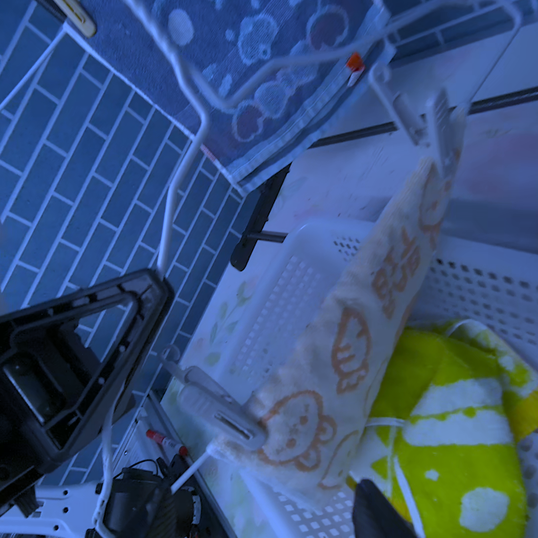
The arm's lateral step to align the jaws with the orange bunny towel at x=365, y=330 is sixty-eight millimetres to the right.
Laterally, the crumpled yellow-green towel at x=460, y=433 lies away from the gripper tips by one hundred fifty-eight millimetres to the right.
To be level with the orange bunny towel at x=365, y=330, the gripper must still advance one hundred eighteen millimetres.
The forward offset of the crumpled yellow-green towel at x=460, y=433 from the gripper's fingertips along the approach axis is one hundred twenty-nine millimetres.
